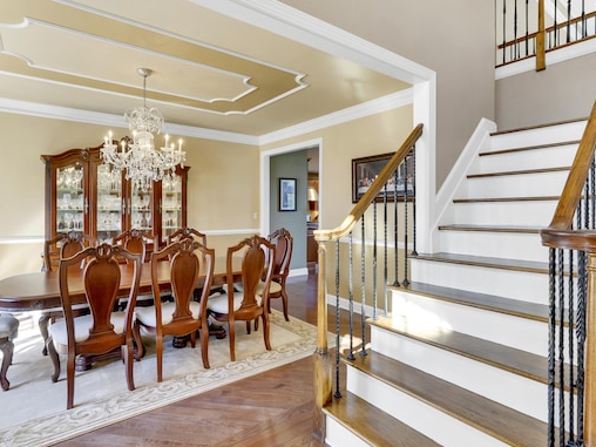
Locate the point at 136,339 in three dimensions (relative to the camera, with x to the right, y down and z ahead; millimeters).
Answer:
(-1262, 907, 2667)

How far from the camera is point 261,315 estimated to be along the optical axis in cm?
312

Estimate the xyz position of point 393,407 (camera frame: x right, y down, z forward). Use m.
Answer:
(0.49, 0.95, 1.78)

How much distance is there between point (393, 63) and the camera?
2.44 meters

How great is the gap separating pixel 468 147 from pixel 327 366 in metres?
2.22

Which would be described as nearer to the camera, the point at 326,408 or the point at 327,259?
the point at 326,408

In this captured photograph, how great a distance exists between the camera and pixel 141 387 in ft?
8.09

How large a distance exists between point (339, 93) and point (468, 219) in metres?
2.01

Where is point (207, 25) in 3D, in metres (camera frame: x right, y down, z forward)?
(-0.66, -1.43, 2.49)

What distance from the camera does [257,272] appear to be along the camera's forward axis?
300 cm

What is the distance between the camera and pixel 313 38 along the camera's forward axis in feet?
6.83

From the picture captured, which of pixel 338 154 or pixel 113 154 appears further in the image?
pixel 338 154

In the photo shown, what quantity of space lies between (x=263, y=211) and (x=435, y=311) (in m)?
4.50

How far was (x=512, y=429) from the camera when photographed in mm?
1404

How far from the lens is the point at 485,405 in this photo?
1.58m

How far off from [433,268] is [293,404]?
52.4 inches

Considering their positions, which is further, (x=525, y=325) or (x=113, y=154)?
(x=113, y=154)

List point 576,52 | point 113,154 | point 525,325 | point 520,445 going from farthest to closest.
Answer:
point 113,154, point 576,52, point 525,325, point 520,445

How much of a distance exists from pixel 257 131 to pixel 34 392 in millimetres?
4576

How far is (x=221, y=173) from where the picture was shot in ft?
19.2

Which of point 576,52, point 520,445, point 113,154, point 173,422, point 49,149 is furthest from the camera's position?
point 49,149

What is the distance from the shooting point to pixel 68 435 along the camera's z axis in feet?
6.34

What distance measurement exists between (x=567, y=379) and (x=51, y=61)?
4.39 meters
